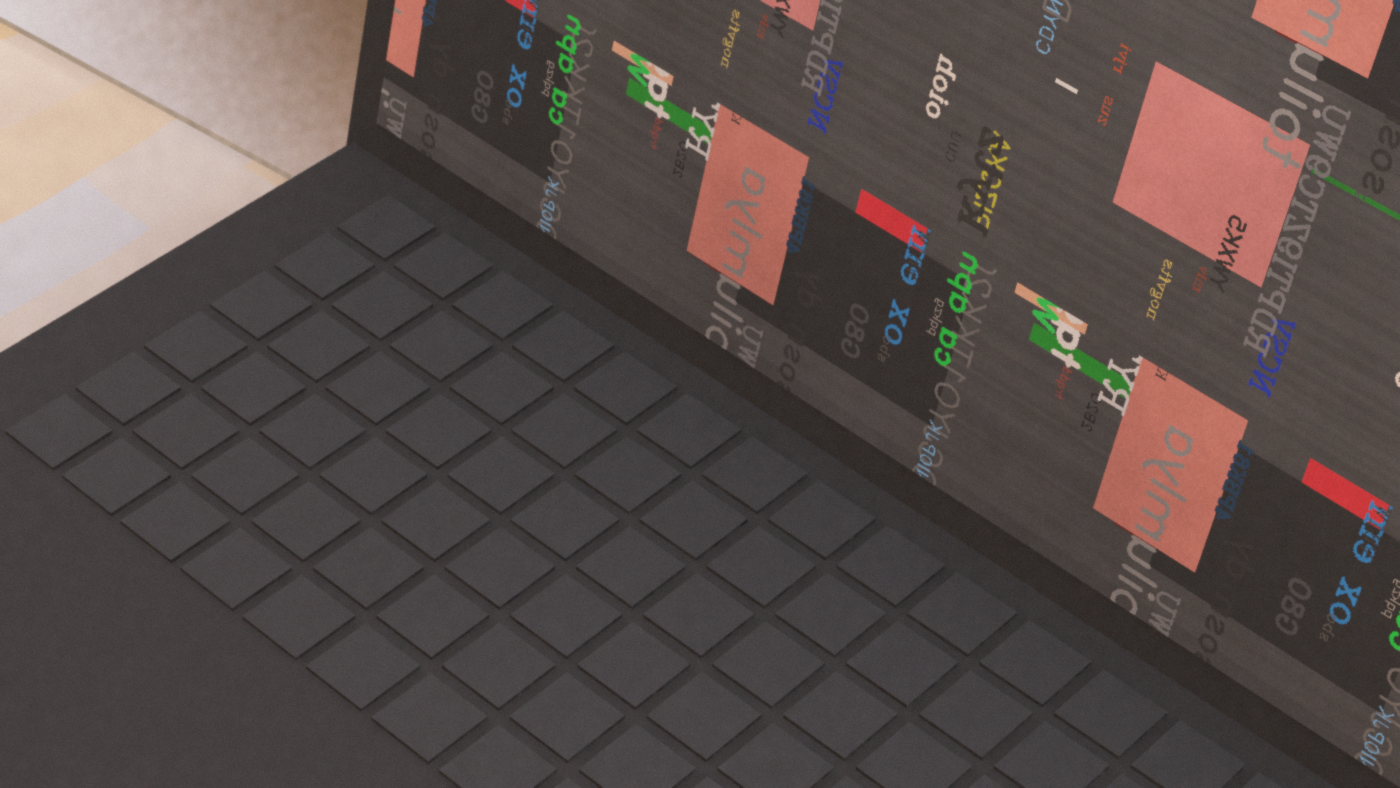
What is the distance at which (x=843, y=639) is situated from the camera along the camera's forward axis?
629 millimetres

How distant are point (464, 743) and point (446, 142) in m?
0.168

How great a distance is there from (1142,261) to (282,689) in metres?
0.188

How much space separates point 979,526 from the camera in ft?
2.122

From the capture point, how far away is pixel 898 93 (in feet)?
2.048

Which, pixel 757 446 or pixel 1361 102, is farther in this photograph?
pixel 757 446

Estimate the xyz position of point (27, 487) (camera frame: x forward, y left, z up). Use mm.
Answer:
(653, 141, -20)

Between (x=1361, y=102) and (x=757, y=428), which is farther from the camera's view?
(x=757, y=428)

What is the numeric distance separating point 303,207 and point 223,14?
0.095 meters

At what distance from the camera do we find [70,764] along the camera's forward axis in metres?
0.600

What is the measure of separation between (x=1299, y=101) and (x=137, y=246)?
29.4 centimetres

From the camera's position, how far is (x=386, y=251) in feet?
2.330

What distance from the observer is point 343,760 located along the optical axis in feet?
1.978

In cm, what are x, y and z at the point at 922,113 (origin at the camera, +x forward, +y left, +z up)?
(62.2, -4.4, 5.6)

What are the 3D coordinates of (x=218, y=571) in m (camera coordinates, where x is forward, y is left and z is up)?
(0.636, 0.098, -0.036)

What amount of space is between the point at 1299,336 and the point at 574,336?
0.587ft

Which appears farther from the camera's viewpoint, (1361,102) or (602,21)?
(602,21)

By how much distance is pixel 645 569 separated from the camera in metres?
0.641

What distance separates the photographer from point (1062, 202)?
60.6 cm

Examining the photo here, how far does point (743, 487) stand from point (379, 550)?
7.8 centimetres

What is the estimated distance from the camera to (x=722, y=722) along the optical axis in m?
0.612
